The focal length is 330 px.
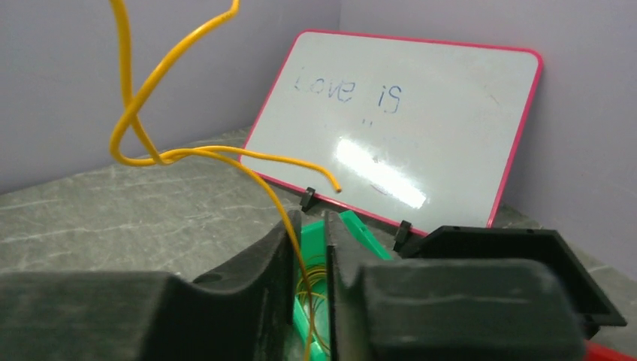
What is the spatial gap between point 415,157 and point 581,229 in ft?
0.868

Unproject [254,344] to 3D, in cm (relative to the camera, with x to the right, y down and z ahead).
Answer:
(-1.3, 3.1, 6.1)

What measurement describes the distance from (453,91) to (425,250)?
0.240m

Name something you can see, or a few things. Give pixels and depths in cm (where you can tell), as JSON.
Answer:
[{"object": "yellow cable", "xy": [135, 105]}, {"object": "black bin", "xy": [511, 241], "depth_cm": 39.1}, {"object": "green bin", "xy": [360, 233]}]

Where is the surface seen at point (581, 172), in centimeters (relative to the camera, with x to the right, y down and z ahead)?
(35.9, -0.9, 44.9)

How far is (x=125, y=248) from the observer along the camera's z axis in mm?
444

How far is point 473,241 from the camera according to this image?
1.287 ft

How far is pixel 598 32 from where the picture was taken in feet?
1.283

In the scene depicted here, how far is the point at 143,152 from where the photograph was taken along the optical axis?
0.639 metres

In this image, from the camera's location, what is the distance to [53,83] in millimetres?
510

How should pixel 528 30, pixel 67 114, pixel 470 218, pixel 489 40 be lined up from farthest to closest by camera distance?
pixel 67 114 → pixel 489 40 → pixel 528 30 → pixel 470 218

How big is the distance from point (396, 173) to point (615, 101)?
0.280 metres

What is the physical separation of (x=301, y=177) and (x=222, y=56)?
315 mm

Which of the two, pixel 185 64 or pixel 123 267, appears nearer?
pixel 123 267

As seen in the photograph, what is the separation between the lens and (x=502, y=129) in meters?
0.437

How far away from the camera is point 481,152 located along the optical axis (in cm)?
43.8

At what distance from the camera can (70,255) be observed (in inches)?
17.01

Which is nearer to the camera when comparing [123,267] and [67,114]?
[123,267]
